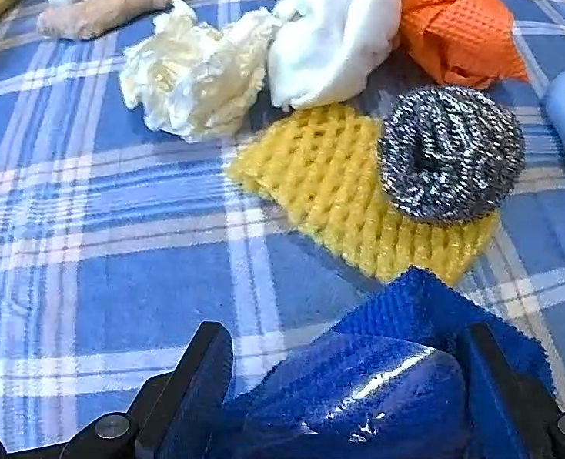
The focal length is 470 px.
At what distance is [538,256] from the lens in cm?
15.5

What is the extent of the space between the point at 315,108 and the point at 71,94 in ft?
0.39

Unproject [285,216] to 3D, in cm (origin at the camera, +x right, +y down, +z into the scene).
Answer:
(0.1, -0.5, 16.7)

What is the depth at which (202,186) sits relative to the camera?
6.90 inches

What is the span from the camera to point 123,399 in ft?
0.43

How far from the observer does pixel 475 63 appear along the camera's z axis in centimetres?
17.2

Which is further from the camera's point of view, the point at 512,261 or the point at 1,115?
the point at 1,115

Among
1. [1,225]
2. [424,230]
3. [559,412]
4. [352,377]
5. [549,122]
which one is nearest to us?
[559,412]

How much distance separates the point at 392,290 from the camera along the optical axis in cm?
10.9

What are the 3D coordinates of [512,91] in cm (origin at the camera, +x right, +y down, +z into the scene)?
(11.0, -6.7, 20.4)

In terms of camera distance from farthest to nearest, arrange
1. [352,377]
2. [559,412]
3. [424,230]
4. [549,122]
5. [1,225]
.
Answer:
[549,122] > [1,225] > [424,230] > [352,377] > [559,412]

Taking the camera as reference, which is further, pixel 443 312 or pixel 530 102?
pixel 530 102

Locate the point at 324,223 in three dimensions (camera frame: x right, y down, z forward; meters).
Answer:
(0.013, -0.002, 0.148)

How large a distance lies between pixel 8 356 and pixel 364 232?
5.02 inches

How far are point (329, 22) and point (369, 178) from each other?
5.5cm

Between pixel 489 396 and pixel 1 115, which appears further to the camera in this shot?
pixel 1 115

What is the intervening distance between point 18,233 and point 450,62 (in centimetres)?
18.7

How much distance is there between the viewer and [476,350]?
9.4 centimetres

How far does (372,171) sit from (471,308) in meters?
0.07

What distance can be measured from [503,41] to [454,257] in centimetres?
8.6

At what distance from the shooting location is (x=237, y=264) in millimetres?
157

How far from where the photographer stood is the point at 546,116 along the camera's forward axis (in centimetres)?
19.6

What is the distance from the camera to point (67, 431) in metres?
0.13
